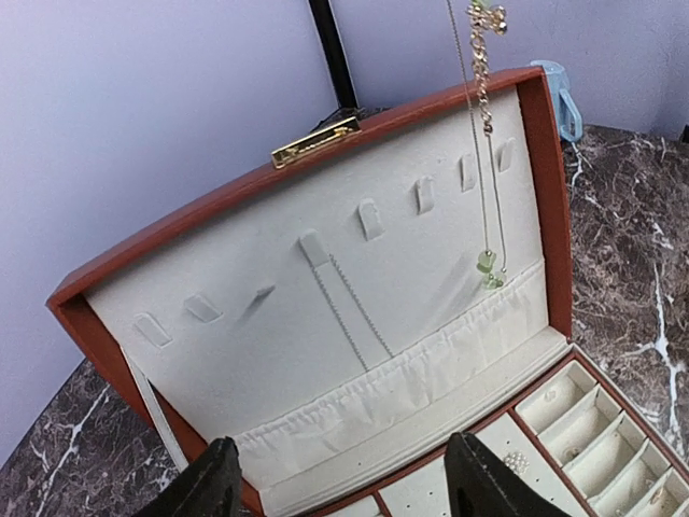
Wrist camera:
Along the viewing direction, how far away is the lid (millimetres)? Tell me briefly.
In camera coordinates, the lid has a depth of 165 mm.
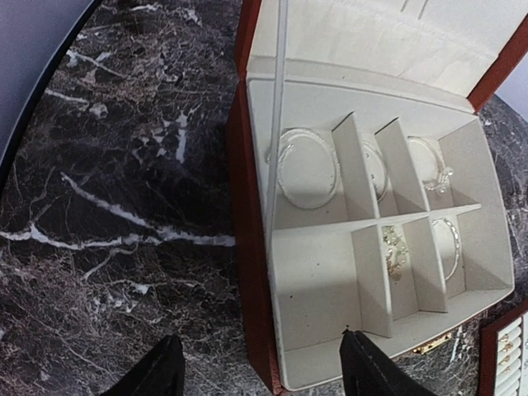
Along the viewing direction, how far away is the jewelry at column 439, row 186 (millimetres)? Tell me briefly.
In camera coordinates, the jewelry at column 439, row 186 has a depth of 233 mm.
